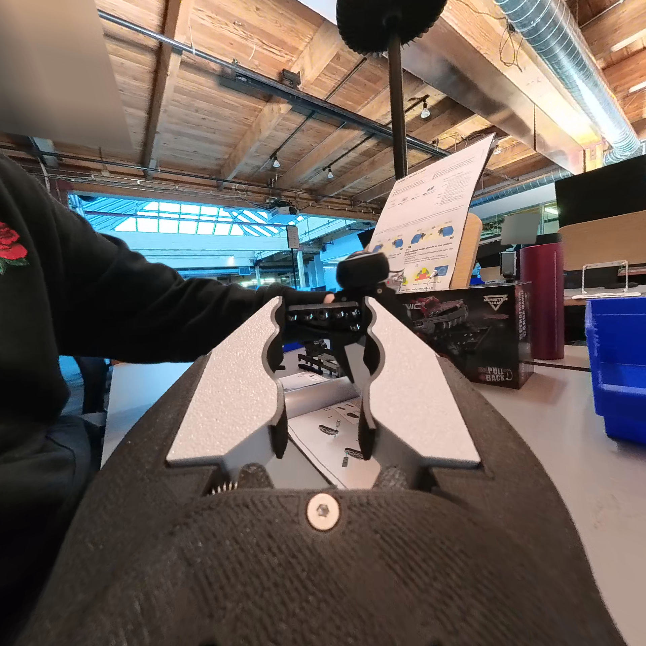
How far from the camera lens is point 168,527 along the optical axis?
4.7 cm

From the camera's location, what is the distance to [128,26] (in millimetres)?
2031

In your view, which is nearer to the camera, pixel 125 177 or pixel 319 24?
pixel 319 24

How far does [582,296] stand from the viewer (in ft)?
4.188

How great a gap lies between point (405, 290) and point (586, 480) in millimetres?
465

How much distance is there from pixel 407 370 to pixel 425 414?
0.054 feet

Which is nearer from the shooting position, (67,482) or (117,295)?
(67,482)

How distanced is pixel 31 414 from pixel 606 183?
187.4 cm

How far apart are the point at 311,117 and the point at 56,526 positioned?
191.81 inches

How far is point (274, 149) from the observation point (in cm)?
469.9

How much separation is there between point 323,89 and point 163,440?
14.836 feet

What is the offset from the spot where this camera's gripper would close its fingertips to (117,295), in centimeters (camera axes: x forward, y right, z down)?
(20.0, -26.7, -2.1)

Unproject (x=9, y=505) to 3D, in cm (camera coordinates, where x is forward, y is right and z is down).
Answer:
(18.3, -21.1, 12.3)

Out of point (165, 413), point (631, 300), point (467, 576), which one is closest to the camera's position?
point (467, 576)

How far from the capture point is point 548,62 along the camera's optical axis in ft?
7.828

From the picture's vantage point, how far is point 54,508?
0.211 meters

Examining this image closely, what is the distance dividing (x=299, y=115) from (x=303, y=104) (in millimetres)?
1021

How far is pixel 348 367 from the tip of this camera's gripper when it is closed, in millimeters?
151

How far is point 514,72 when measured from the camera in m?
2.755

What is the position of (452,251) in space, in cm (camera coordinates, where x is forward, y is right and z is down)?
(56.2, 26.8, -14.8)

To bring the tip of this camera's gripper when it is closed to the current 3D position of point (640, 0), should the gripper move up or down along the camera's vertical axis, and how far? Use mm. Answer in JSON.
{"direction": "up", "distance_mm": 3100}

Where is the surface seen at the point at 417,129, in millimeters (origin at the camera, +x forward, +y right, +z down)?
(4538, 1586, -3236)

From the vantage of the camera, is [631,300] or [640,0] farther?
[640,0]

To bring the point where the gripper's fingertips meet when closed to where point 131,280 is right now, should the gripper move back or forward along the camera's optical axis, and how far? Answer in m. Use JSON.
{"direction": "forward", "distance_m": 0.207}

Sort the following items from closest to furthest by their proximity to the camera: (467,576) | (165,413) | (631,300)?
(467,576), (165,413), (631,300)

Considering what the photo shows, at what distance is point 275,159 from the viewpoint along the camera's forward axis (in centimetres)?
477.9

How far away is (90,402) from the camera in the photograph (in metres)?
1.229
